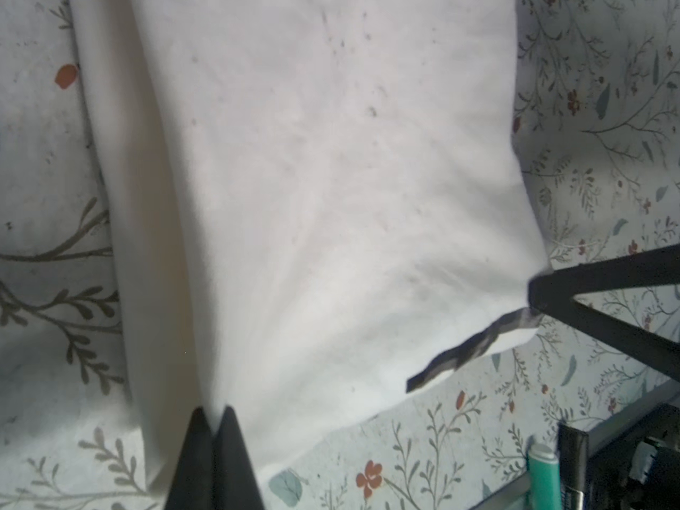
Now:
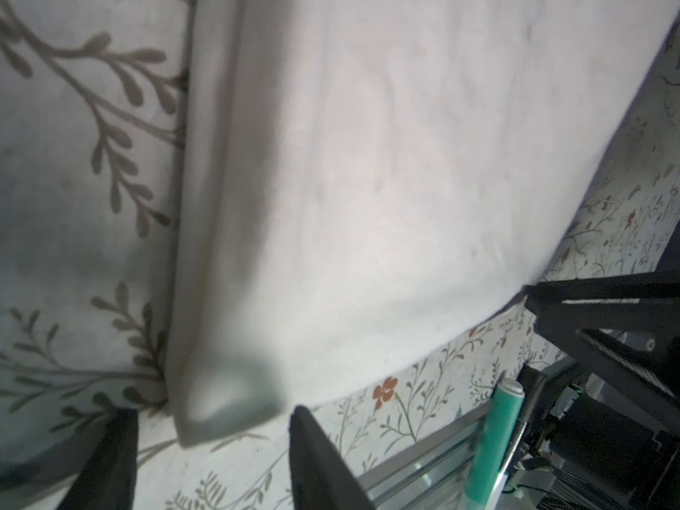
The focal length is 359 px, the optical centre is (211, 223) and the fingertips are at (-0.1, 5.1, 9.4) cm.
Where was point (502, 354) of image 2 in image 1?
[518, 419]
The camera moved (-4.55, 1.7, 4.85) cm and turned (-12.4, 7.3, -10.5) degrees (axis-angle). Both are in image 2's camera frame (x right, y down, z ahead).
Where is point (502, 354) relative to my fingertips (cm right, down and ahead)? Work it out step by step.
Match in image 1: (518, 419)
Lens distortion: small
With the camera's turn undone = (518, 419) rotated by (12.4, -7.3, 10.5) degrees = (397, 355)
Shift in x = 397 - 502 = -105 px
Pixels from centre = 397 - 211 = 186 px
Depth = (focal length · move right - pixels from centre · move ahead) / shift = (359 · (-4.55) - 186 · 4.85) / (-105) = (-1633.45 - 902.1) / (-105) = -2535.55 / (-105) = 24.1 cm
Right of the camera ≈ 19.6 cm
Down from the camera ≈ 8.2 cm
From the fingertips = (right, down, depth) - fingertips = (19.6, 8.2, 24.1) - (-0.1, 5.1, 9.4) = (19.7, 3.1, 14.7) cm
Between the fingers? no
